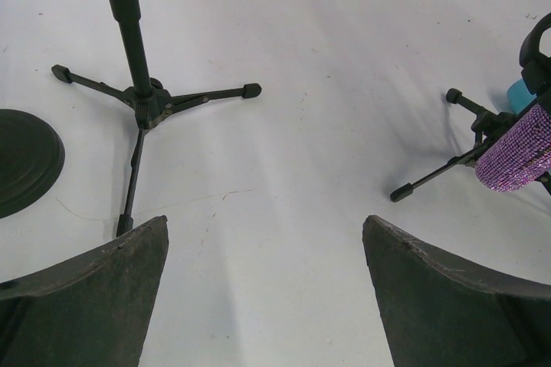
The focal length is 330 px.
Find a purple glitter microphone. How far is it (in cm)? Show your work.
Position in the image: (538, 142)
Edges: (507, 132), (545, 171)
Span in the image = √((545 − 507)² + (171 − 132)²) = 54 px
True span ≈ 3.9 cm
Distance from the camera = focal length × true span ÷ span in the image = 330 × 3.9 ÷ 54 = 23.8 cm
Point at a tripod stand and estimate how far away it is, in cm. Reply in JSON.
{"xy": [145, 96], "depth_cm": 28.8}
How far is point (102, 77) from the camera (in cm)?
35.5
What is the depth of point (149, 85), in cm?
28.3
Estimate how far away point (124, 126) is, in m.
0.32
